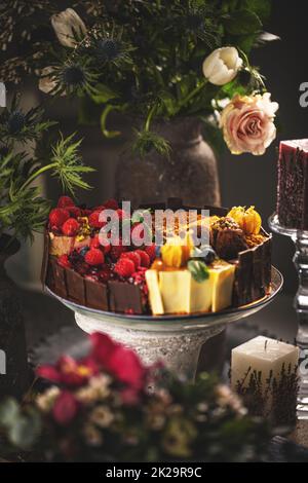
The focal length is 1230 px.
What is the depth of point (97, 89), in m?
1.54
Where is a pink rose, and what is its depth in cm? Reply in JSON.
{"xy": [248, 123], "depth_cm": 149.4}
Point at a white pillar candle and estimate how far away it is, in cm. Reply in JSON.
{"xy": [262, 360], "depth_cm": 139.9}
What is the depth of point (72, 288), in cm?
130.5
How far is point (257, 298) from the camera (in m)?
1.32
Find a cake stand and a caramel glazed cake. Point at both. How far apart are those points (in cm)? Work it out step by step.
Cake stand: at (167, 329), depth ≈ 127.0 cm
Caramel glazed cake: at (157, 264), depth ≈ 126.5 cm
Gap across the image ≈ 6.8 cm
Depth gap = 127.0 − 126.5 = 0.5 cm
Total distance = √(gap across the image² + depth gap²) = √(6.8² + 0.5²) = 6.8 cm
